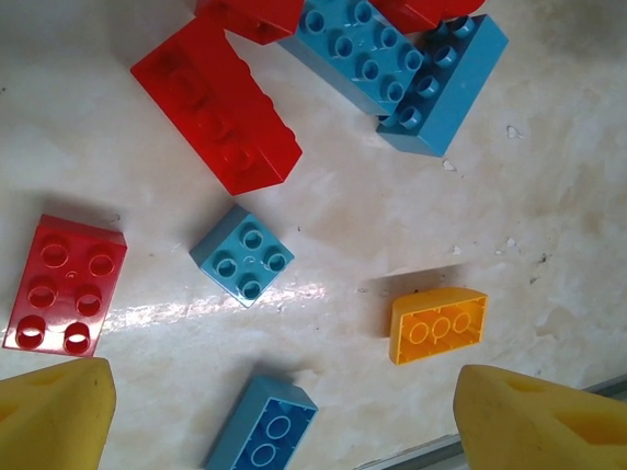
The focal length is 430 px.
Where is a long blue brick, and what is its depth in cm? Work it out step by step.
Pixel: (259, 438)
Endpoints: (226, 422), (289, 458)
Size in the image = √((289 − 226)² + (458 − 422)²) = 73 px
Actual size ≈ 3.7 cm
Depth = focal length × actual size ÷ size in the image = 430 × 3.7 ÷ 73 = 21.8 cm
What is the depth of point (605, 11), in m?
0.265
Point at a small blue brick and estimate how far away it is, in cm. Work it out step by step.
Pixel: (242, 255)
Endpoints: (214, 229), (270, 283)
Size in the image = √((270 − 214)² + (283 − 229)²) = 78 px
Actual size ≈ 3.4 cm
Depth = focal length × actual size ÷ size in the image = 430 × 3.4 ÷ 78 = 18.7 cm
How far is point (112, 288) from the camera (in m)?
0.165
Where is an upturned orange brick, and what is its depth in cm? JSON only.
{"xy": [437, 327], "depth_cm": 24.6}
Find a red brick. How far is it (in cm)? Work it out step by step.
Pixel: (65, 285)
Endpoints: (21, 278), (110, 304)
Size in the image = √((110 − 21)² + (304 − 278)²) = 93 px
Actual size ≈ 3.2 cm
Depth = focal length × actual size ÷ size in the image = 430 × 3.2 ÷ 93 = 14.8 cm
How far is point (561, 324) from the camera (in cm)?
33.2
